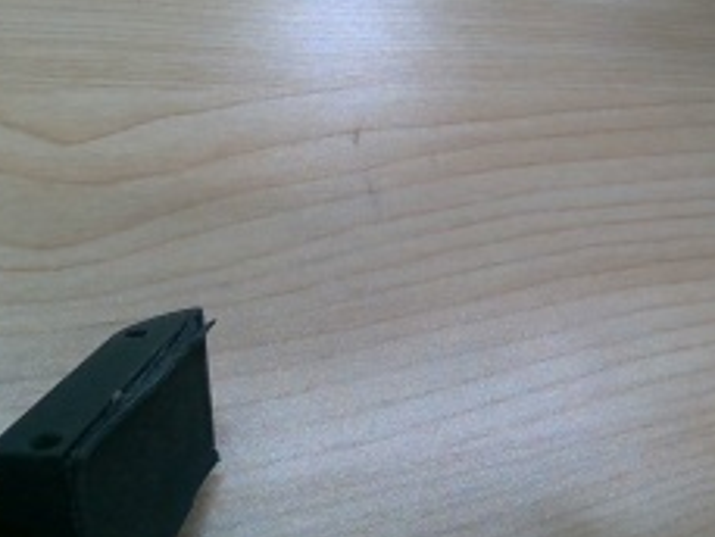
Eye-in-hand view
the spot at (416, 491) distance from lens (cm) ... 10.6
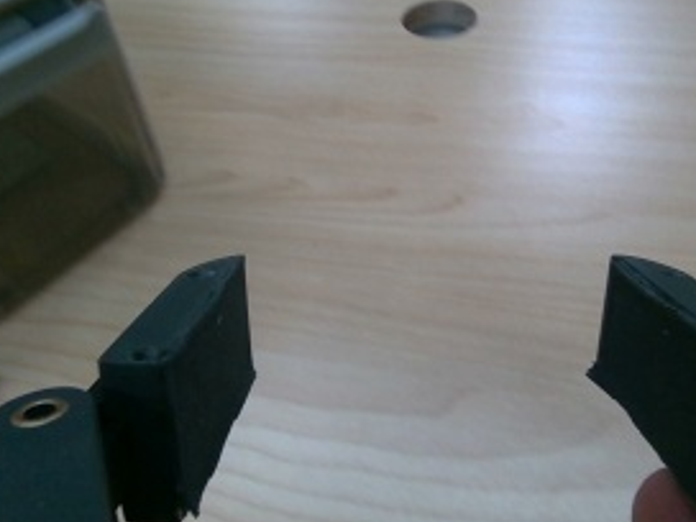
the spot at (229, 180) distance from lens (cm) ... 28.8
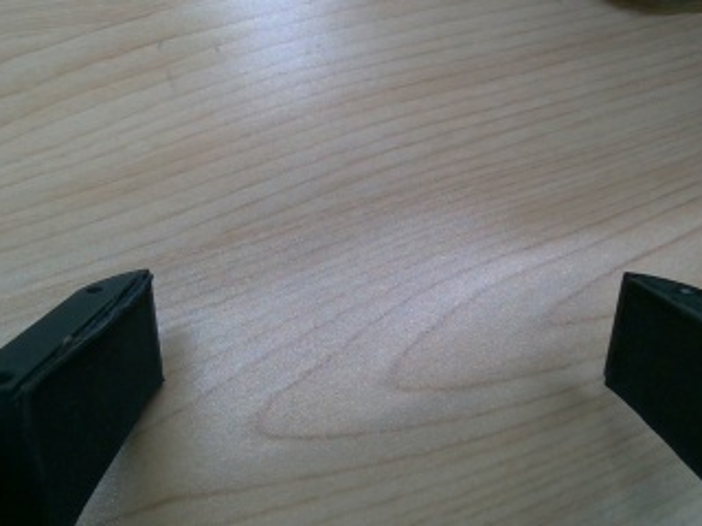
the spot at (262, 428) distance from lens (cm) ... 9.2
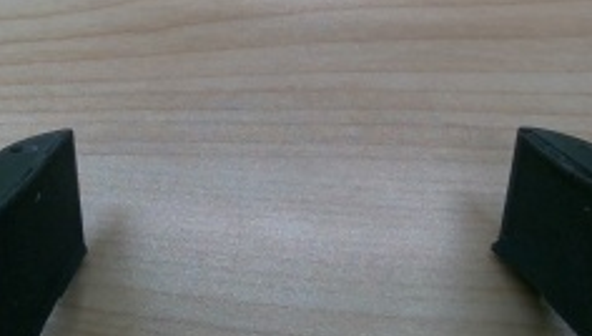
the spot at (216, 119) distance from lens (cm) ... 11.5
